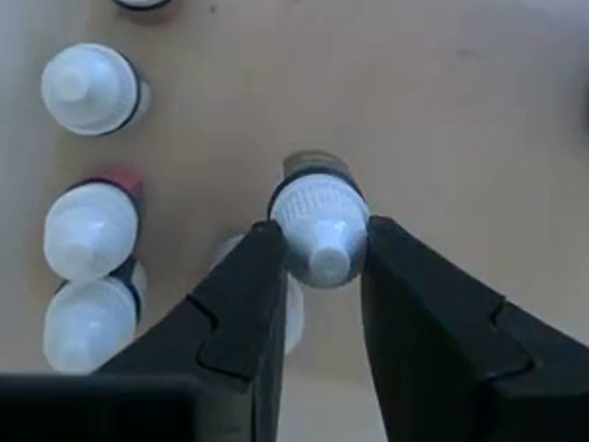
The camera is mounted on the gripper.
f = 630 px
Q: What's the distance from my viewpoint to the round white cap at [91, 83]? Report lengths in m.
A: 0.112
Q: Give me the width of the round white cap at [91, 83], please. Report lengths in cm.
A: 1.8
